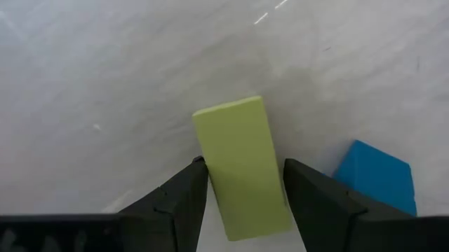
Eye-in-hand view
(1) Seen from behind a backlit sign showing this photo, does the yellow-green block located at (231,123) appear to the right or left of the blue block located at (372,171)?
Solution: right
(2) Turn the image a quarter turn counterclockwise. Which of the blue block located at (372,171) or the yellow-green block located at (231,123) would then be further right?
Solution: the blue block
(3) Is it wrong to say the blue block located at (372,171) isn't to the right of the yellow-green block located at (231,123)?
Solution: yes
(4) If this photo were flipped upside down, would the yellow-green block located at (231,123) appear below the blue block located at (372,171)?
Solution: yes
